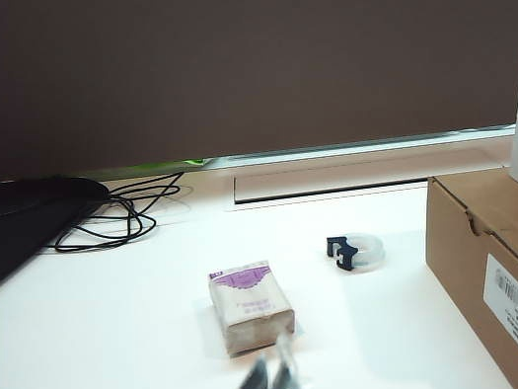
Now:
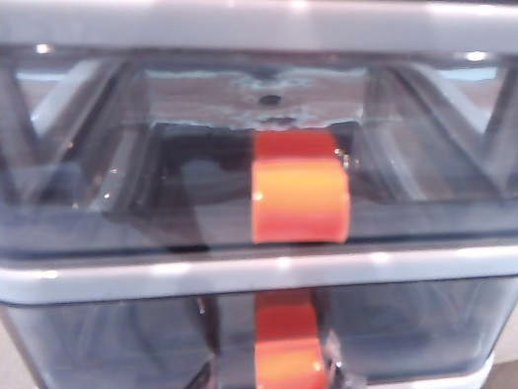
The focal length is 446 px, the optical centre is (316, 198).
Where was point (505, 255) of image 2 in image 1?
out of view
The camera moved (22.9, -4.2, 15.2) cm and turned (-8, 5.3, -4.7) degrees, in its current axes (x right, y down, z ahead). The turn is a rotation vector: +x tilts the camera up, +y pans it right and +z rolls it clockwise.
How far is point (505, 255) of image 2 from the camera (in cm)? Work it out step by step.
In image 1: out of view, so can't triangulate
Depth ≈ 11.0 cm
